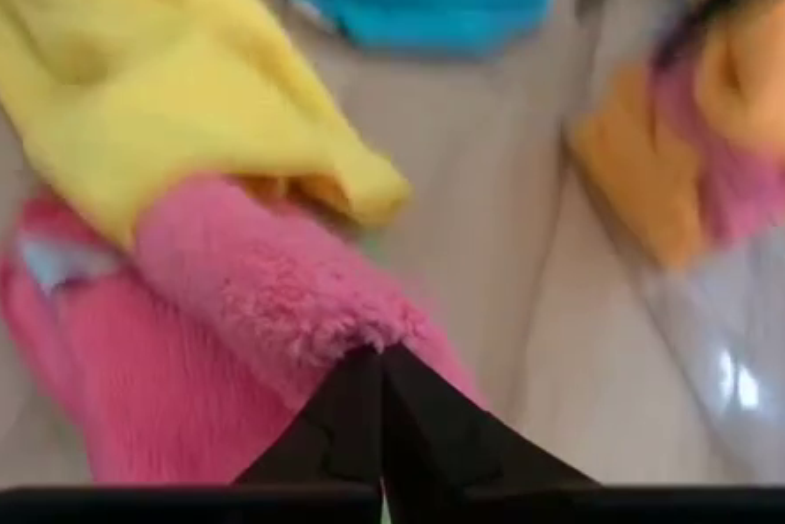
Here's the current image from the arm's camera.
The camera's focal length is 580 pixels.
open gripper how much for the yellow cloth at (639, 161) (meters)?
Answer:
0.053 m
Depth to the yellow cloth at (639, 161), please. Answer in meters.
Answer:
0.303 m
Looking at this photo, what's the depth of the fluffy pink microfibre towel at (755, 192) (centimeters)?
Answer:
27.4 cm
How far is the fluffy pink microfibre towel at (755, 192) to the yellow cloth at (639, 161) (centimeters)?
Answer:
5.4 cm
